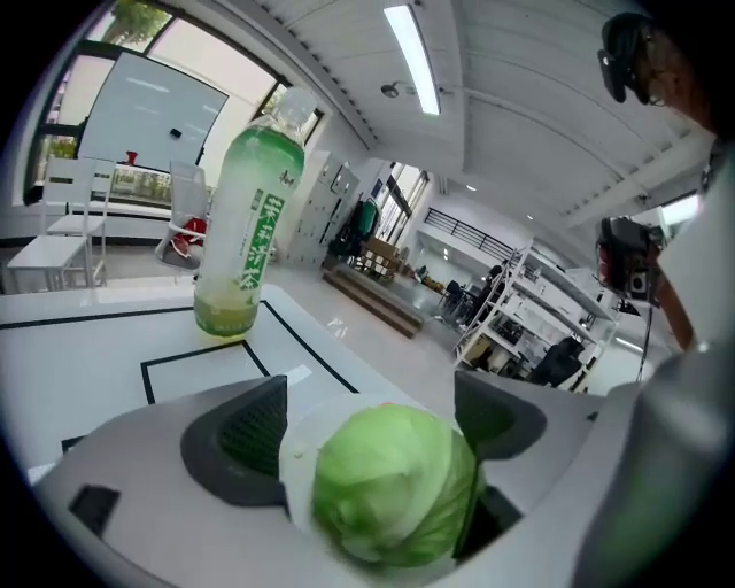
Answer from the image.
### How far is the green drink bottle at <248, 229> from where the picture was taken?
[A] 0.11 m
[B] 0.07 m
A

### Tell me how far it is between pixel <315, 289> and the green drink bottle at <248, 229>.
[A] 0.58 m
[B] 2.35 m
[C] 1.17 m
B

### Estimate depth: pixel <397, 157>.
[A] 1.39 m
[B] 2.83 m
B

### Distance of pixel <299, 389> from the lens?
[A] 0.50 m
[B] 0.15 m
[C] 0.28 m
B

### Estimate how far from the lens pixel <348, 288> is.
[A] 2.75 m
[B] 1.83 m
A

### Which is nearer to us in this shot, pixel <315, 289> or pixel <449, 240>?
[A] pixel <315, 289>
[B] pixel <449, 240>
A

### How far away from the viewer does pixel <490, 294> sit?
[A] 5.55 m
[B] 1.53 m
[C] 3.62 m
[D] 2.35 m
D

### How far is pixel <306, 218> from me, looking through this camera?
[A] 3.77 m
[B] 2.37 m
B

